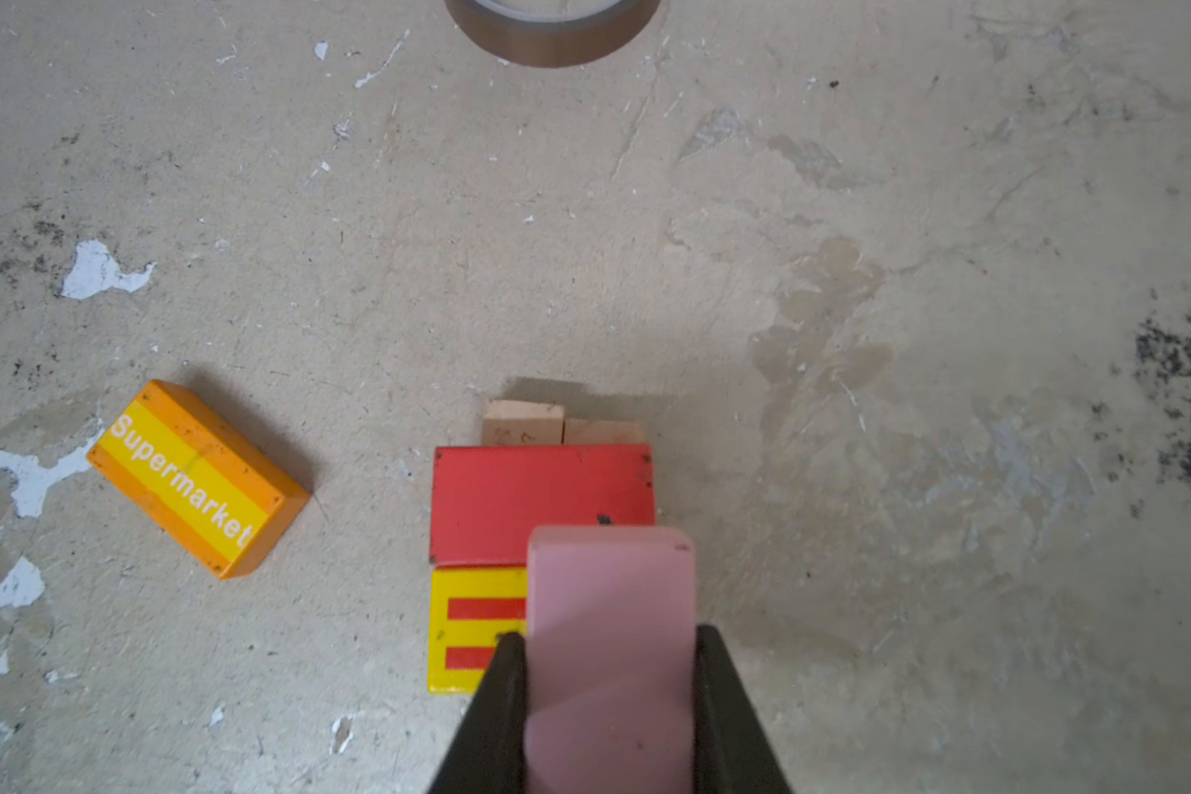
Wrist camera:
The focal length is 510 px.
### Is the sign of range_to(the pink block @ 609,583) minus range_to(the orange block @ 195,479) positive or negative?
Negative.

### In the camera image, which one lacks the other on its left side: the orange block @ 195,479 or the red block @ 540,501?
The orange block.

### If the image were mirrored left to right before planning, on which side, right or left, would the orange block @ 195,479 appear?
Right.

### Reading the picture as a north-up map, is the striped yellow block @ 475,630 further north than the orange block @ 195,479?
No.

